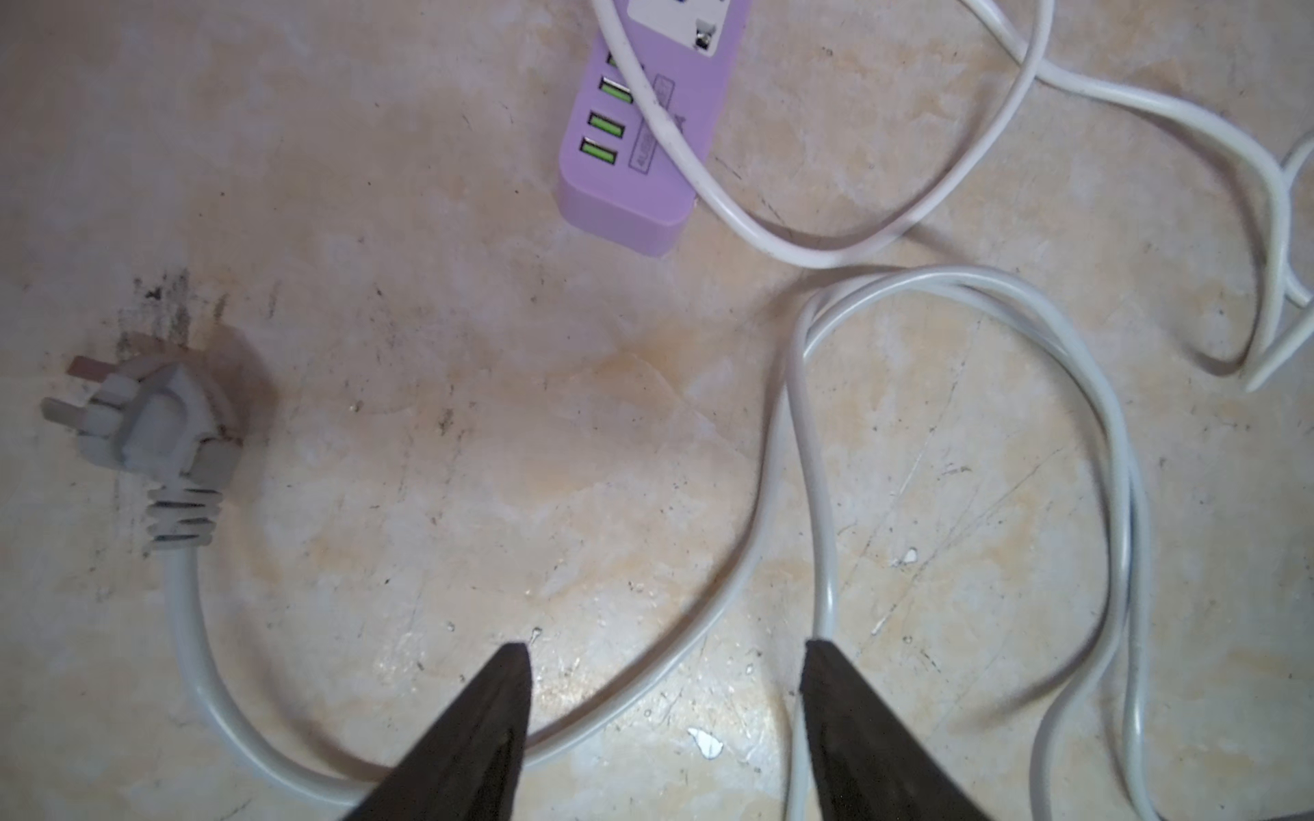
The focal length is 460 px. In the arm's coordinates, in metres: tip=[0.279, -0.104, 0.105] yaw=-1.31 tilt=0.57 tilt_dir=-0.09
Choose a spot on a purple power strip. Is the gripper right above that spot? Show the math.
Purple power strip: pixel (627, 198)
Where the gripper would land: (614, 553)
Offset right in the image ≈ 0.001 m
Offset up in the image ≈ 0.123 m
Image right, in the arm's axes = (cos(yaw), sin(yaw)) = (cos(-1.31), sin(-1.31)) = (0.258, -0.966)
Image up, in the arm's axes = (-sin(yaw), cos(yaw)) = (0.966, 0.258)
Move = offset right * image right + offset up * image up = 0.001 * (0.258, -0.966) + 0.123 * (0.966, 0.258) = (0.119, 0.031) m
New position = tip + move = (0.279, -0.104) + (0.119, 0.031) = (0.398, -0.073) m
Length of the move = sqrt(0.119^2 + 0.031^2) = 0.123 m
Lined up (within 0.02 m)? 0.123 >= 0.02, so no
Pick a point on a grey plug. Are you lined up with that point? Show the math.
Grey plug: pixel (157, 420)
Where the gripper would land: (614, 553)
Offset right in the image ≈ -0.141 m
Offset up in the image ≈ 0.050 m
Image right, in the arm's axes = (cos(yaw), sin(yaw)) = (cos(-1.31), sin(-1.31)) = (0.258, -0.966)
Image up, in the arm's axes = (-sin(yaw), cos(yaw)) = (0.966, 0.258)
Move = offset right * image right + offset up * image up = -0.141 * (0.258, -0.966) + 0.050 * (0.966, 0.258) = (0.012, 0.149) m
New position = tip + move = (0.279, -0.104) + (0.012, 0.149) = (0.291, 0.045) m
Length of the move = sqrt(0.012^2 + 0.149^2) = 0.149 m
Lined up (within 0.02 m)? 0.149 >= 0.02, so no
